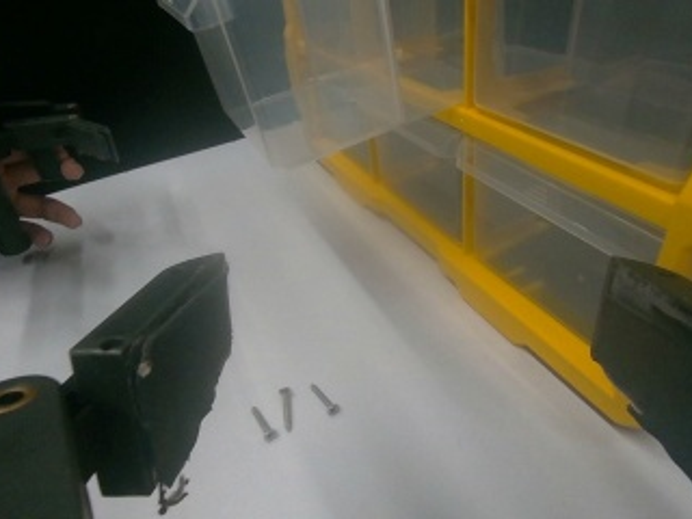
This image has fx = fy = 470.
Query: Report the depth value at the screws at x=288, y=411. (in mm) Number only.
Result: 254
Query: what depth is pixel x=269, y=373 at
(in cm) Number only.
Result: 28
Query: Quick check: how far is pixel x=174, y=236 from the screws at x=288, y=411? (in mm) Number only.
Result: 223
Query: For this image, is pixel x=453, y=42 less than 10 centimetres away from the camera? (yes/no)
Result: no
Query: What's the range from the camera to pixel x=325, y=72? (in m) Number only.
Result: 0.21
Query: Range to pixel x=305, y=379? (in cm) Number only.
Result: 27
